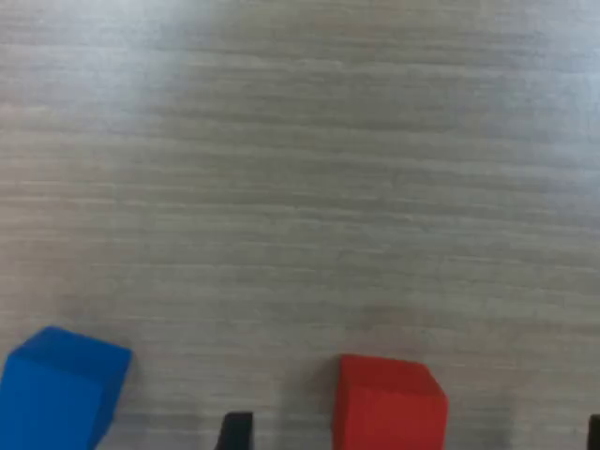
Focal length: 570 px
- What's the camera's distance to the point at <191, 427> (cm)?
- 17.2 cm.
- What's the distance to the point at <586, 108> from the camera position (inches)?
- 6.4 in.
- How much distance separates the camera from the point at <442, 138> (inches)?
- 6.4 in.
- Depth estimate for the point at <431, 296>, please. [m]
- 0.168 m.
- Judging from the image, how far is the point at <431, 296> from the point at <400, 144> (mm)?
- 45 mm.
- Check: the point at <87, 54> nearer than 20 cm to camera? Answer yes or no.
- Yes.
